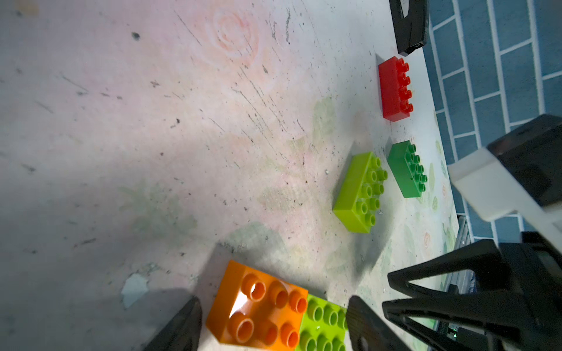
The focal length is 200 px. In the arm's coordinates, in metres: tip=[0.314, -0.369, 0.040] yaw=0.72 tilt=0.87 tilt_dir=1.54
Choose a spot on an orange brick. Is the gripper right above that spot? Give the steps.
Orange brick: at (258, 309)
Spot straight below the gripper: (269, 296)
Error right in the image ~ -0.006 m
Error up in the image ~ -0.004 m
Image right, in the arm's axes = (cos(yaw), sin(yaw)) = (cos(0.72), sin(0.72)) = (0.752, 0.659)
Image up, in the arm's axes = (-sin(yaw), cos(yaw)) = (-0.659, 0.752)
Move = error right * image right + error up * image up = -0.006 * (0.752, 0.659) + (-0.004) * (-0.659, 0.752) = (-0.002, -0.007) m
Goal = tip + move = (0.314, -0.369) + (-0.002, -0.007) = (0.312, -0.376) m
Length of the move = sqrt((-0.002)**2 + (-0.007)**2) = 0.007 m
Lined up (within 0.02 m)? 0.007 < 0.02, so yes
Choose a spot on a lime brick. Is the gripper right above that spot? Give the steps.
Lime brick: at (358, 202)
Spot straight below the gripper: (269, 296)
Error right in the image ~ 0.087 m
Error up in the image ~ 0.046 m
Image right, in the arm's axes = (cos(yaw), sin(yaw)) = (cos(0.72), sin(0.72)) = (0.752, 0.659)
Image up, in the arm's axes = (-sin(yaw), cos(yaw)) = (-0.659, 0.752)
Move = error right * image right + error up * image up = 0.087 * (0.752, 0.659) + 0.046 * (-0.659, 0.752) = (0.035, 0.092) m
Goal = tip + move = (0.314, -0.369) + (0.035, 0.092) = (0.349, -0.277) m
Length of the move = sqrt(0.035**2 + 0.092**2) = 0.098 m
Lined up (within 0.02 m)? 0.098 >= 0.02, so no
